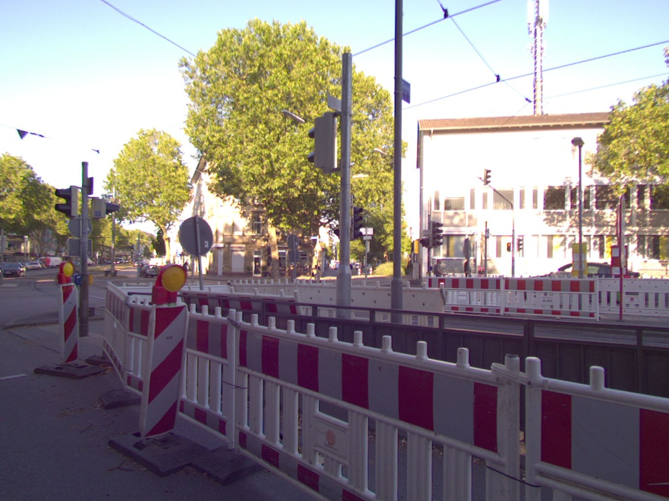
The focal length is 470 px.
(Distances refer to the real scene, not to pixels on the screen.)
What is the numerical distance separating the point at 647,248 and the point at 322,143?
3904cm

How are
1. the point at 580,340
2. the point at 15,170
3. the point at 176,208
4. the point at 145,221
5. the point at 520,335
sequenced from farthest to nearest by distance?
1. the point at 15,170
2. the point at 145,221
3. the point at 176,208
4. the point at 520,335
5. the point at 580,340

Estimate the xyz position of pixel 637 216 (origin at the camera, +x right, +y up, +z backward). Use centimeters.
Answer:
(2278, 251, -3611)

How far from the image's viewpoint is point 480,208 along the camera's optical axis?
37.9m

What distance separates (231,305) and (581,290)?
8.73 metres

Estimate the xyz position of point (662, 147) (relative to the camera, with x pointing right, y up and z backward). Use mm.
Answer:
(17549, 5346, -25745)

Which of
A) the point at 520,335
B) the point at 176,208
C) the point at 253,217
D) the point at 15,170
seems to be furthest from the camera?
the point at 15,170

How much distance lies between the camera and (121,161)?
60.2 metres

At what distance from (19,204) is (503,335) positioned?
239 feet

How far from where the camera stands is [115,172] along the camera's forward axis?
65.2 metres

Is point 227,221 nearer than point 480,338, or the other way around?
point 480,338

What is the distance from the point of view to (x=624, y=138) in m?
27.0

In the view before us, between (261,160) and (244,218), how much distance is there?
62.7 ft

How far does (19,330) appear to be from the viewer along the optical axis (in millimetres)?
9737

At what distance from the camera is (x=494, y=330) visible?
10.9 meters

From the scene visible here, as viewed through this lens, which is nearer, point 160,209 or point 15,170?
point 160,209

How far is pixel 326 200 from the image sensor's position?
146 ft

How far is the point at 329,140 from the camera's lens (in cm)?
497

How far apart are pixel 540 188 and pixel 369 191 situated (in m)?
14.8

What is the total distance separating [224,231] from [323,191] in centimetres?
1687

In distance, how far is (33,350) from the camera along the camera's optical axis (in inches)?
305

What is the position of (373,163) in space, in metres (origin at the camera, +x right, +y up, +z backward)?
(3.88, 8.58, -47.84)

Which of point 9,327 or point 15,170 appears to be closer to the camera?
point 9,327
